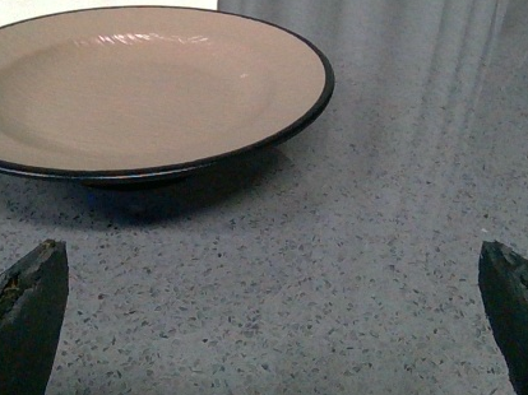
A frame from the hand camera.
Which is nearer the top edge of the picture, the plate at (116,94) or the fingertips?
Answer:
The plate at (116,94)
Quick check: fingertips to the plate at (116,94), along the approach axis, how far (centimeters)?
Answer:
21.2 centimeters
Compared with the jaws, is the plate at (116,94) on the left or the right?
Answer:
Left
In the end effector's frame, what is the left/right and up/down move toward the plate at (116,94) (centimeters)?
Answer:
Left: 7.3 centimeters and down: 6.3 centimeters
